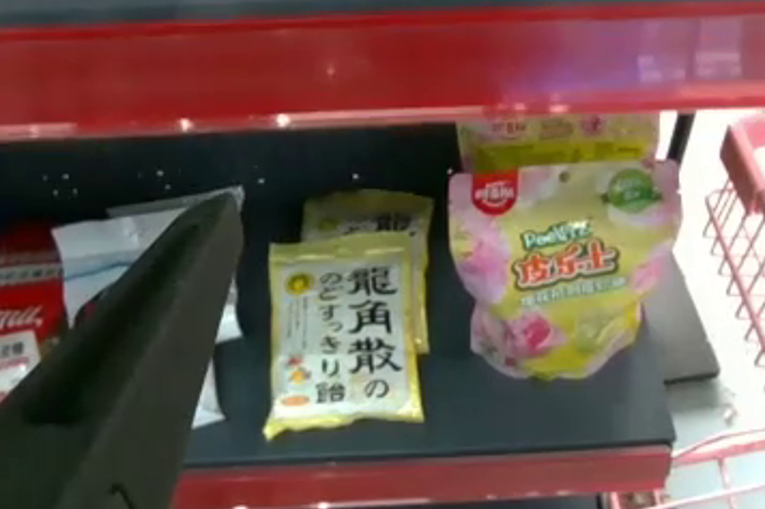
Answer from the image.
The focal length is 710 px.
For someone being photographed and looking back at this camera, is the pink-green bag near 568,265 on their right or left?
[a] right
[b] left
[b]
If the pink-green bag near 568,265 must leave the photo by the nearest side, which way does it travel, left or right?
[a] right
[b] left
[a]
